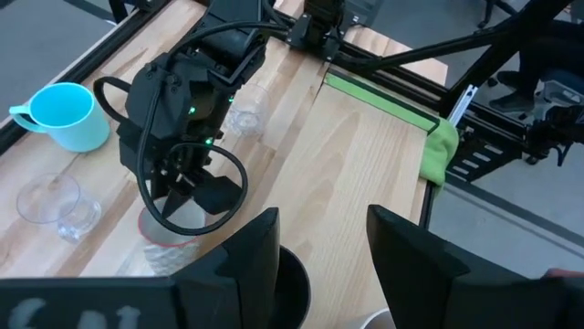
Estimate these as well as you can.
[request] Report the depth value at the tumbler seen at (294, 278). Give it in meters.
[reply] 0.246
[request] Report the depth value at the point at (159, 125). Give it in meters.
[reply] 0.287
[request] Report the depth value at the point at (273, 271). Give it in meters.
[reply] 0.089
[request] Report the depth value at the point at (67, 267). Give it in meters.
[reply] 0.434
